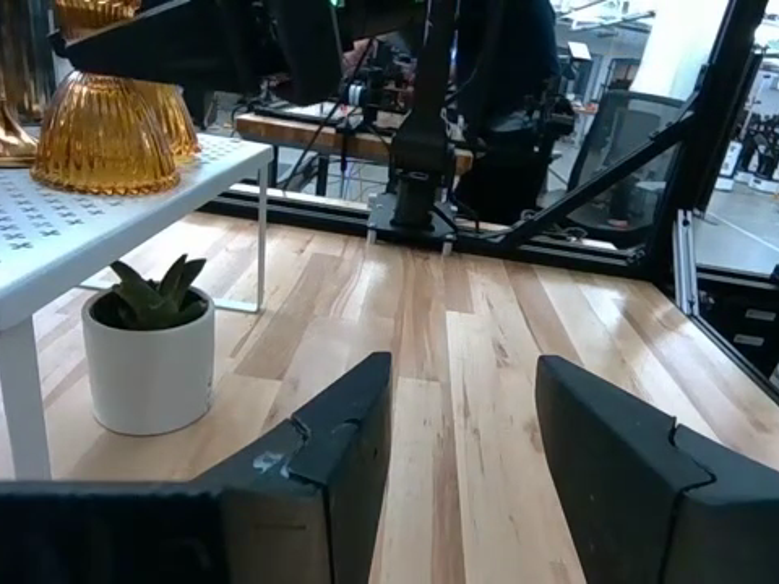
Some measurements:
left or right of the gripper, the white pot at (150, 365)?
left

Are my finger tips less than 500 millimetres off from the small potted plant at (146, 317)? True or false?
true

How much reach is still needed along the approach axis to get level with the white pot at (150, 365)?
185 millimetres

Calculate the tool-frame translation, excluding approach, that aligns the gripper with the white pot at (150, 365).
176 millimetres left / 91 millimetres down

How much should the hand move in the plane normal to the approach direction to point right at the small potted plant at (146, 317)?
182 millimetres left / 67 millimetres down

